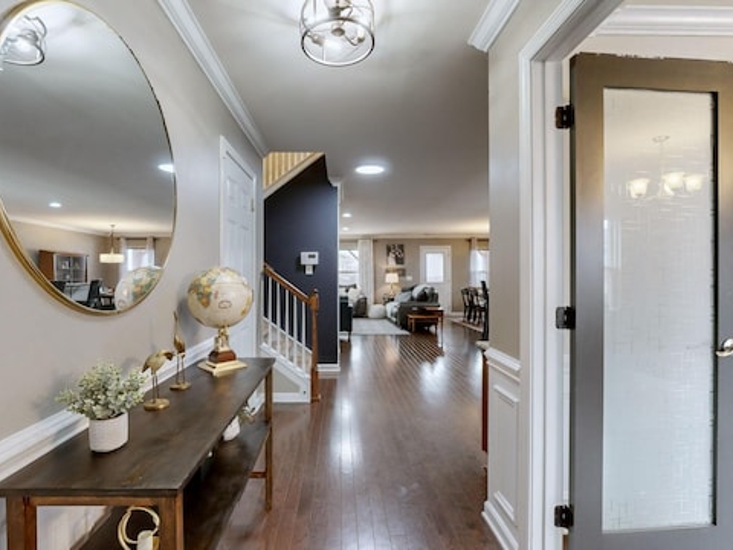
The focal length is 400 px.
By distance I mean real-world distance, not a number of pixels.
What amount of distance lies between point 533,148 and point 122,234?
5.15 ft

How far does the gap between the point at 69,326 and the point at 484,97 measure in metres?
2.58

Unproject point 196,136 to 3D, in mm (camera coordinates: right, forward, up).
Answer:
(-863, 1975, 697)

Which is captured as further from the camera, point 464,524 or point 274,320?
point 274,320

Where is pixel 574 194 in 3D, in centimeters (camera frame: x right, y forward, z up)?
(78, 158, 30)

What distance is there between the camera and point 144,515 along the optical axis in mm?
1225

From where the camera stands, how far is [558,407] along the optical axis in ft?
5.25

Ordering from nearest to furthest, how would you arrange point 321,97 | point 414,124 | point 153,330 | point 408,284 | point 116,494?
point 116,494, point 153,330, point 321,97, point 414,124, point 408,284

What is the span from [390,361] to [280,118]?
152 inches

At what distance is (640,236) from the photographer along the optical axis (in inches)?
66.3

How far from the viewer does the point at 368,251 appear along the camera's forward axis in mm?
12053

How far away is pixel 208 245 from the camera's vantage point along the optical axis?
2151mm

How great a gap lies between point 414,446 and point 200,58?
275 cm

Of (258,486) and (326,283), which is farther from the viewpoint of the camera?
(326,283)

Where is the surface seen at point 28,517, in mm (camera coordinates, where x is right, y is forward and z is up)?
(-745, 836, -532)

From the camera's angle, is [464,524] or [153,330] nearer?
[153,330]

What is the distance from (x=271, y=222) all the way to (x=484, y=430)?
3603 millimetres

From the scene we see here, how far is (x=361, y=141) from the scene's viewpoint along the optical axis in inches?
136

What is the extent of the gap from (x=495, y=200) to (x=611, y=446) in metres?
1.14

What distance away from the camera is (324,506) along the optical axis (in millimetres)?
2093

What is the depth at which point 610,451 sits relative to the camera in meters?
1.67

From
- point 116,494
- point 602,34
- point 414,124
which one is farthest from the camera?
point 414,124

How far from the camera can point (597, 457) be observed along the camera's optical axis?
1.60 metres
